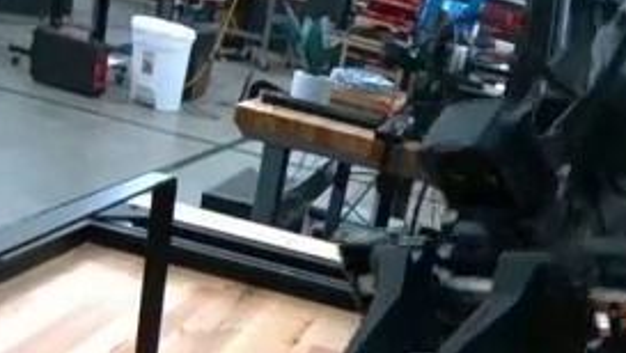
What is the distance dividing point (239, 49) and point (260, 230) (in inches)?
169.63

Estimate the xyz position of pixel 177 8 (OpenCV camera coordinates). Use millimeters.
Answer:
(-806, -1046, 5139)

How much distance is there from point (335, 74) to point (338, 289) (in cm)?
154.8

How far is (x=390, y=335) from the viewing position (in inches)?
13.95

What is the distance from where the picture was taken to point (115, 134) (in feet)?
16.128

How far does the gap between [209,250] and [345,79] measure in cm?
145.7

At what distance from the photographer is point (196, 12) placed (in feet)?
16.776

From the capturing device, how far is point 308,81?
210.0 cm

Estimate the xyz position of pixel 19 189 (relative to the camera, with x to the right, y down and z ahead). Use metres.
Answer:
(-1.290, 0.075, 3.747)

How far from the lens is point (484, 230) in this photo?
0.358 m

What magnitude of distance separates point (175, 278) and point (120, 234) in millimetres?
83

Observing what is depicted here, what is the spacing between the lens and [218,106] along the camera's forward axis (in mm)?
5247

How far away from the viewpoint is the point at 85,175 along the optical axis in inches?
163.09

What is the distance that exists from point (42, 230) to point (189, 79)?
4.959 meters

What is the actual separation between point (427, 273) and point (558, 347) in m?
0.079

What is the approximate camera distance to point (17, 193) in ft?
12.052

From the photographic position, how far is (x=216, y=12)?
5073 millimetres

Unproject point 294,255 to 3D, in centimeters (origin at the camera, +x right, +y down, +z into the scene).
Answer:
(-1.7, 8.4, 80.8)
